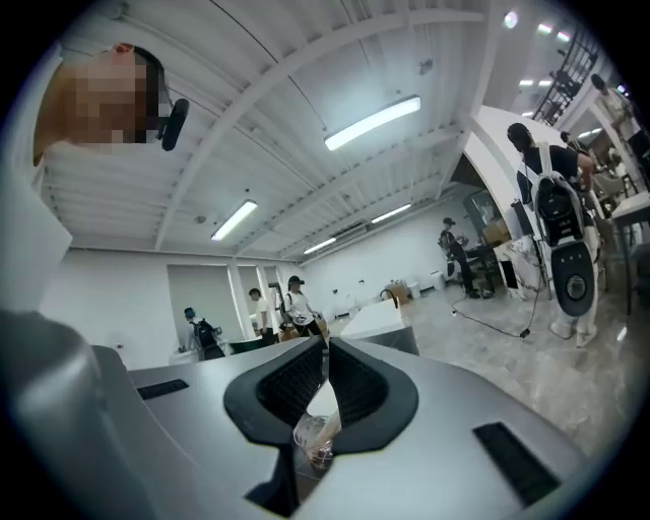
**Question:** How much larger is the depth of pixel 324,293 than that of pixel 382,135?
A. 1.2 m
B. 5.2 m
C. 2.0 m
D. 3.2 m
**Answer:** D

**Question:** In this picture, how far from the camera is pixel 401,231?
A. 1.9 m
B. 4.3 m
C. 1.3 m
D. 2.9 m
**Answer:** B

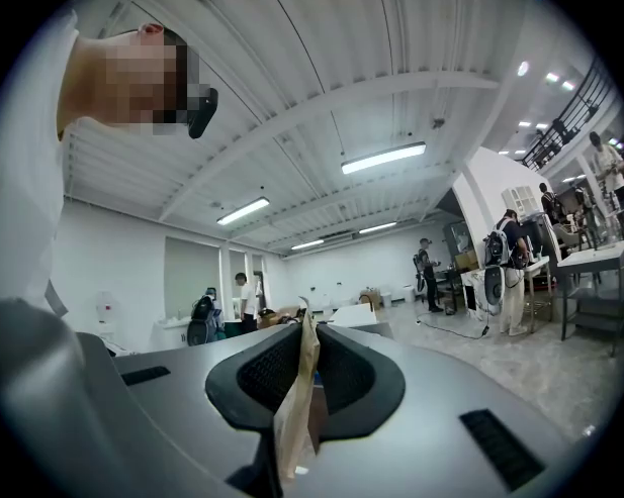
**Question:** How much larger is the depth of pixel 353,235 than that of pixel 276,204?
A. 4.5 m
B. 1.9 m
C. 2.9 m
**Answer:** B

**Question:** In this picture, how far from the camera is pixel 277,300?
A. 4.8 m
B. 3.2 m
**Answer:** A

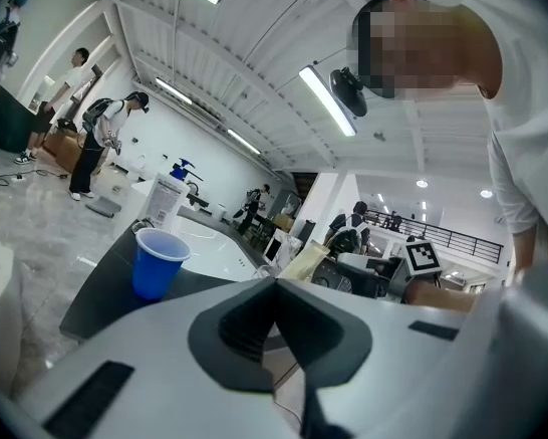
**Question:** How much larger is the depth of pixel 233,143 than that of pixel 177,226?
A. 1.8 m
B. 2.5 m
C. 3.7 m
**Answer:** C

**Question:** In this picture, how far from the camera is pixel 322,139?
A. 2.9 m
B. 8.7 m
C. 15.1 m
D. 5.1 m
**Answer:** A

